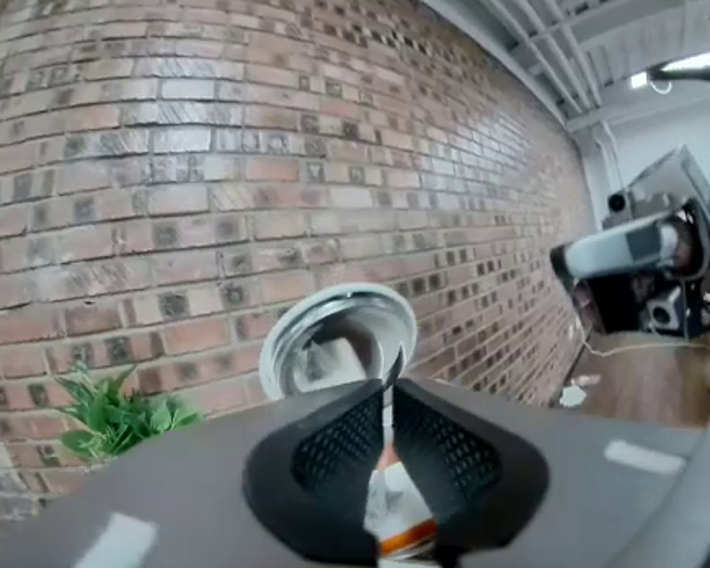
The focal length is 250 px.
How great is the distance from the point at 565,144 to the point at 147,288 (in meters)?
3.04

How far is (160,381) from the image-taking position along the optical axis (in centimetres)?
37.0

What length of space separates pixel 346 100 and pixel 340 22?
31.3cm

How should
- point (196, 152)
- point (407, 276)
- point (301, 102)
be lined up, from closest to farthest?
point (196, 152) < point (301, 102) < point (407, 276)

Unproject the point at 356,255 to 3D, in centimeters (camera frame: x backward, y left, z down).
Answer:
(-55.8, -0.3, -6.5)

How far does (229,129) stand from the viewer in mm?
404

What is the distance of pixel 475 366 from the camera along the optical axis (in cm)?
79.9

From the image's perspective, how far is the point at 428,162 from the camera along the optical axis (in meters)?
0.67

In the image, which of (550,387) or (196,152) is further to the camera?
(550,387)

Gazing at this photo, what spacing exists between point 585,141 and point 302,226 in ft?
11.69

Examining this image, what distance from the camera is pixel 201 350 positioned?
16.02 inches

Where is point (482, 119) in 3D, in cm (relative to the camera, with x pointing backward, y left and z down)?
(-84.9, -55.7, -71.4)

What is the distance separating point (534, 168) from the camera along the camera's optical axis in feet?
3.69

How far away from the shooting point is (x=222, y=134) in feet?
1.31

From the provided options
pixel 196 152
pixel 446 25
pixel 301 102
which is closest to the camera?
pixel 196 152

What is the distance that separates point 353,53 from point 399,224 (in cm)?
53.0

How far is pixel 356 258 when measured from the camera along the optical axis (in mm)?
558

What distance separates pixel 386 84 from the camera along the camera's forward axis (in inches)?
23.08

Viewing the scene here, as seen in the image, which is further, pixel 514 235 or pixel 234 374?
pixel 514 235

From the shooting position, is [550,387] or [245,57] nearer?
[245,57]

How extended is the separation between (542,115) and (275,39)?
6.761 feet

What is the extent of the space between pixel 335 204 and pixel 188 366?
432 mm

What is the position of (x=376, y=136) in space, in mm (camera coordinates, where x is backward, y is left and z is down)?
(-576, -52, -390)
